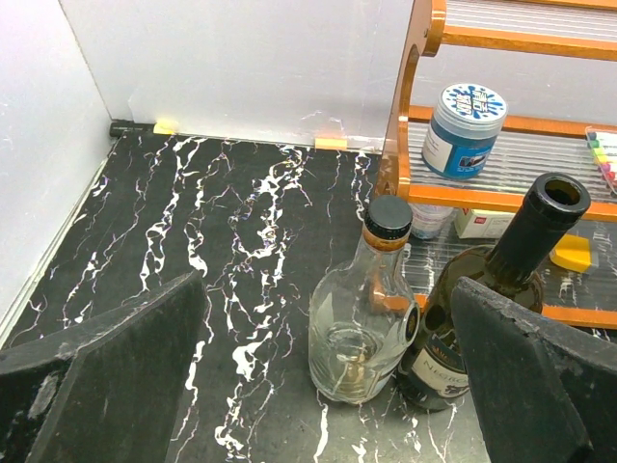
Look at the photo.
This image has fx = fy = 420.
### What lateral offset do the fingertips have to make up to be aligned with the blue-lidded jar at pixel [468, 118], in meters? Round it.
0.12 m to the right

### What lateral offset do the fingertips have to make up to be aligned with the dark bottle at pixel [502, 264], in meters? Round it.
0.11 m to the right

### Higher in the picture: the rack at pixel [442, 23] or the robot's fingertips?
the rack at pixel [442, 23]

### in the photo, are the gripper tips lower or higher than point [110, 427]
higher

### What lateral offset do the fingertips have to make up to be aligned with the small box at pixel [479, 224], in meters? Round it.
0.18 m to the right

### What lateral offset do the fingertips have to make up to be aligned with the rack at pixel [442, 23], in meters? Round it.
0.08 m to the right

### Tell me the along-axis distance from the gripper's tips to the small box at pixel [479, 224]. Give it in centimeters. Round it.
roughly 26 cm

